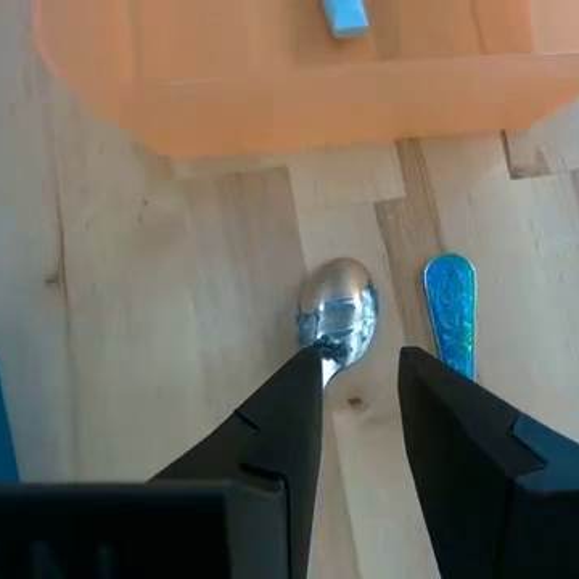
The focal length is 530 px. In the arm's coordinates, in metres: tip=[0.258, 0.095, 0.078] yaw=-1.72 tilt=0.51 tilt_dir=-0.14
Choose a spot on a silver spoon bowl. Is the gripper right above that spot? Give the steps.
Silver spoon bowl: pixel (338, 309)
Where the gripper would land: (352, 372)
Offset right in the picture ≈ -0.006 m
Offset up in the picture ≈ 0.023 m
Picture right, in the arm's axes = (cos(yaw), sin(yaw)) = (cos(-1.72), sin(-1.72)) = (-0.149, -0.989)
Picture up, in the arm's axes = (-sin(yaw), cos(yaw)) = (0.989, -0.149)
Move = offset right * picture right + offset up * picture up = -0.006 * (-0.149, -0.989) + 0.023 * (0.989, -0.149) = (0.024, 0.003) m
New position = tip + move = (0.258, 0.095) + (0.024, 0.003) = (0.282, 0.098) m
Distance to move = sqrt(0.024^2 + 0.003^2) = 0.024 m
Lined up (within 0.02 m)? 0.024 >= 0.02, so no
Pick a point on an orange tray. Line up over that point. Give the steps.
Orange tray: pixel (213, 97)
Where the gripper would land: (352, 372)
Offset right in the picture ≈ -0.042 m
Offset up in the picture ≈ 0.077 m
Picture right, in the arm's axes = (cos(yaw), sin(yaw)) = (cos(-1.72), sin(-1.72)) = (-0.149, -0.989)
Picture up, in the arm's axes = (-sin(yaw), cos(yaw)) = (0.989, -0.149)
Move = offset right * picture right + offset up * picture up = -0.042 * (-0.149, -0.989) + 0.077 * (0.989, -0.149) = (0.082, 0.030) m
New position = tip + move = (0.258, 0.095) + (0.082, 0.030) = (0.340, 0.125) m
Distance to move = sqrt(0.082^2 + 0.030^2) = 0.087 m
Already lined up (within 0.02 m)? 0.087 >= 0.02, so no
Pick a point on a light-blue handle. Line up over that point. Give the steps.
Light-blue handle: pixel (449, 314)
Where the gripper would land: (352, 372)
Offset right in the picture ≈ 0.037 m
Offset up in the picture ≈ 0.022 m
Picture right, in the arm's axes = (cos(yaw), sin(yaw)) = (cos(-1.72), sin(-1.72)) = (-0.149, -0.989)
Picture up, in the arm's axes = (-sin(yaw), cos(yaw)) = (0.989, -0.149)
Move = offset right * picture right + offset up * picture up = 0.037 * (-0.149, -0.989) + 0.022 * (0.989, -0.149) = (0.016, -0.040) m
New position = tip + move = (0.258, 0.095) + (0.016, -0.040) = (0.274, 0.055) m
Distance to move = sqrt(0.016^2 + (-0.040)^2) = 0.043 m
Already lined up (within 0.02 m)? 0.043 >= 0.02, so no
